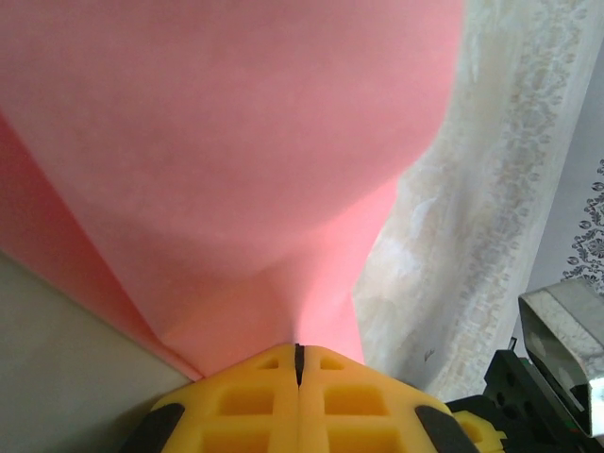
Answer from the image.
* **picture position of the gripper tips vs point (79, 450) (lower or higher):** Higher.
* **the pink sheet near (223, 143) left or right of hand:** Left.
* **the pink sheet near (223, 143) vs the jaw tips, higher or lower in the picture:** Higher.
